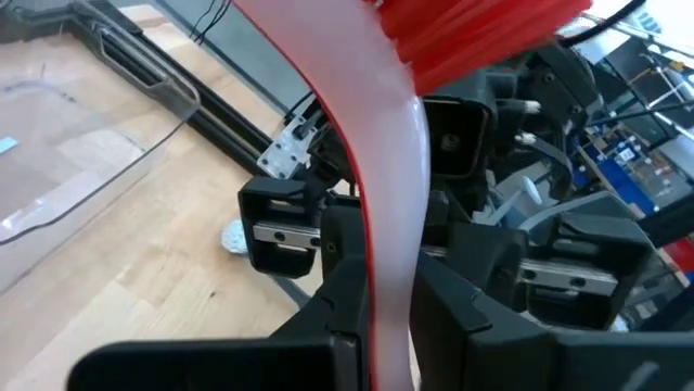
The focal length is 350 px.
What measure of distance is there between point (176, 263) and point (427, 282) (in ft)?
1.116

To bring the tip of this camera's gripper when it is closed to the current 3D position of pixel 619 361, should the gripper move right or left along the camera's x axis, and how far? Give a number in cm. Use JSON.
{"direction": "right", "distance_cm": 1.7}

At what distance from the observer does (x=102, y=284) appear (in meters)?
0.302

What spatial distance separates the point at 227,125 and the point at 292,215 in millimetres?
385

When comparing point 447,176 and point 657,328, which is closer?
point 447,176

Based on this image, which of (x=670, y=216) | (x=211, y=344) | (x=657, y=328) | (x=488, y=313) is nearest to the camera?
(x=211, y=344)

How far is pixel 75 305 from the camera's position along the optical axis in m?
0.281

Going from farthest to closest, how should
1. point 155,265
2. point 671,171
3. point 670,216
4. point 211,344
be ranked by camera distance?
point 671,171 > point 670,216 > point 155,265 > point 211,344

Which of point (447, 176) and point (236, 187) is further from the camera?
point (236, 187)

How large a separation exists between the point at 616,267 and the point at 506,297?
0.050 metres

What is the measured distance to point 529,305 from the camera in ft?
0.557

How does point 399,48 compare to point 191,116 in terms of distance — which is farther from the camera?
point 191,116

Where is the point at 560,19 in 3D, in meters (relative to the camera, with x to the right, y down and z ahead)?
(0.042, -0.036, 0.069)

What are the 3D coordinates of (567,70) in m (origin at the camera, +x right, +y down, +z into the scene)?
(0.117, -0.069, 0.186)

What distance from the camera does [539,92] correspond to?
0.196 metres

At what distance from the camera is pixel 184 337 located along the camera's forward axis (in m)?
0.320

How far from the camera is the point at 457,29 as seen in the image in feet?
0.234

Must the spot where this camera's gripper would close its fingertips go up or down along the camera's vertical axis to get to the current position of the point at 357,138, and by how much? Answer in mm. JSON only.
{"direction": "up", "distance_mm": 32}

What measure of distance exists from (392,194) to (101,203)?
0.363 m

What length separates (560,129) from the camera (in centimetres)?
20.5

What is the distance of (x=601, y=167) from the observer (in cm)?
439.5

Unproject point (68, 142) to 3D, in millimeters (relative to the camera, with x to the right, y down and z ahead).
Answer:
(-286, -57, 354)

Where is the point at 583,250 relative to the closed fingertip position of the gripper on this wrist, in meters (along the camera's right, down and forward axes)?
(0.094, 0.004, 0.046)

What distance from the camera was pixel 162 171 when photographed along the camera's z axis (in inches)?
16.08

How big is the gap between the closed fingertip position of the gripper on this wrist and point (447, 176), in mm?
72

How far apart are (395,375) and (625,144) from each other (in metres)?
5.494

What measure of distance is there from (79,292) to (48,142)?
0.159 m
